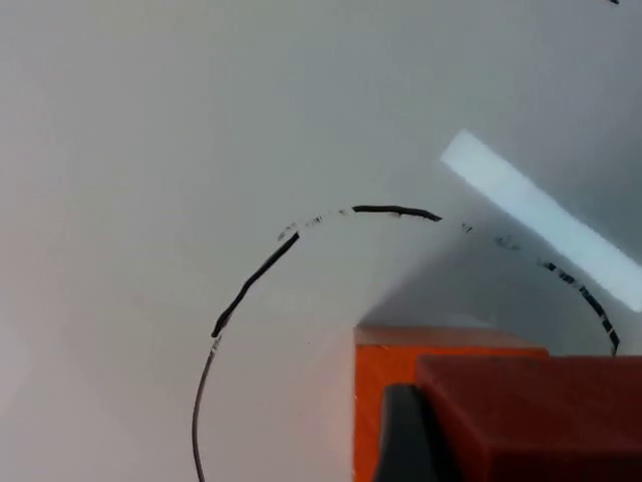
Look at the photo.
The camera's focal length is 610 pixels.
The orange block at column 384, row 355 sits six inches from the camera.
